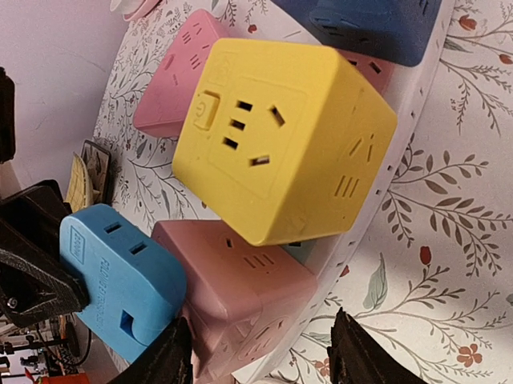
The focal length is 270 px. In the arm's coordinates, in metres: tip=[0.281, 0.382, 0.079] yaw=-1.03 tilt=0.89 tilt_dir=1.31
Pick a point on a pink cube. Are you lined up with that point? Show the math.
Pink cube: at (240, 296)
Going straight down, the gripper lands at: (261, 329)
Error right in the picture ~ -0.004 m
Error up in the picture ~ 0.015 m
Picture right, in the arm's axes = (cos(yaw), sin(yaw)) = (cos(-1.03), sin(-1.03)) = (0.515, -0.857)
Picture up, in the arm's axes = (-sin(yaw), cos(yaw)) = (0.857, 0.515)
Move = error right * picture right + error up * picture up = -0.004 * (0.515, -0.857) + 0.015 * (0.857, 0.515) = (0.011, 0.011) m
Target = tip + move = (0.281, 0.382) + (0.011, 0.011) = (0.292, 0.393) m
Distance to move = sqrt(0.011**2 + 0.011**2) = 0.016 m
Lined up (within 0.02 m)? 0.016 < 0.02, so yes
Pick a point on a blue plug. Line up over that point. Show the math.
Blue plug: at (120, 280)
Going straight down, the gripper lands at: (261, 329)
Error right in the picture ~ -0.026 m
Error up in the picture ~ 0.020 m
Picture right, in the arm's axes = (cos(yaw), sin(yaw)) = (cos(-1.03), sin(-1.03)) = (0.515, -0.857)
Picture up, in the arm's axes = (-sin(yaw), cos(yaw)) = (0.857, 0.515)
Move = error right * picture right + error up * picture up = -0.026 * (0.515, -0.857) + 0.020 * (0.857, 0.515) = (0.004, 0.033) m
Target = tip + move = (0.281, 0.382) + (0.004, 0.033) = (0.285, 0.415) m
Distance to move = sqrt(0.004**2 + 0.033**2) = 0.033 m
Lined up already (within 0.02 m)? 0.033 >= 0.02, so no
